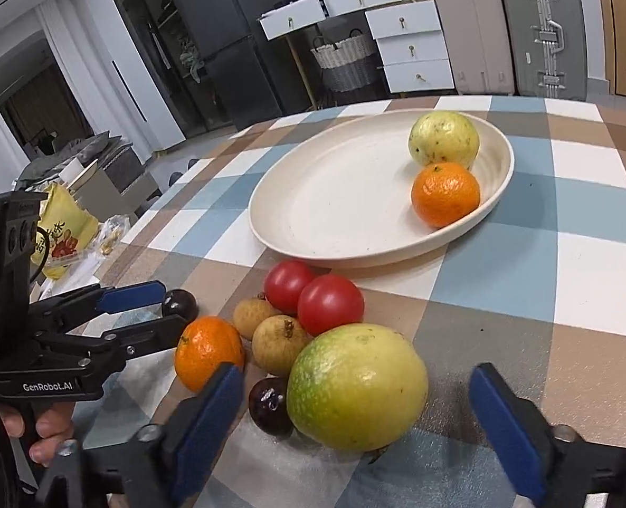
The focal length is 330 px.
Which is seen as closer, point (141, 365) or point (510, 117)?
point (141, 365)

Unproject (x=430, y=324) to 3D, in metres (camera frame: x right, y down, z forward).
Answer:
(0.059, 0.036, 0.153)

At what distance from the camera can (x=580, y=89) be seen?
0.982 meters

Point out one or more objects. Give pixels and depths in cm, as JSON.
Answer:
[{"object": "large green fruit", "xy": [358, 387], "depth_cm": 9.7}]

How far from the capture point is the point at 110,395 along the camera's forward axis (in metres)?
0.210

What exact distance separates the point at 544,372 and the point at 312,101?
2243 millimetres

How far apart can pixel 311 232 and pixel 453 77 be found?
163.5 cm

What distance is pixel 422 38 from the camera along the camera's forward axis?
1.323 meters

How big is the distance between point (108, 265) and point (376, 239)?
39.4cm

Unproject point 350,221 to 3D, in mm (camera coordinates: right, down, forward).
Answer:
(27, -24, 236)

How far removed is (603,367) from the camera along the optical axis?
0.095 meters

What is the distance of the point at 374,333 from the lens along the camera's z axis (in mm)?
107

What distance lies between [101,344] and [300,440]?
128 millimetres

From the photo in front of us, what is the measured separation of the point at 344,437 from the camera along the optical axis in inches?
3.79

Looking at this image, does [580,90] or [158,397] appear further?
[580,90]

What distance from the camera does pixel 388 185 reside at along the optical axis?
0.824 ft

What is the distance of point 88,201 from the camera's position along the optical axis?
44.34 inches

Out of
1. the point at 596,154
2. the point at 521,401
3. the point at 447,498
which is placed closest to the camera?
the point at 521,401
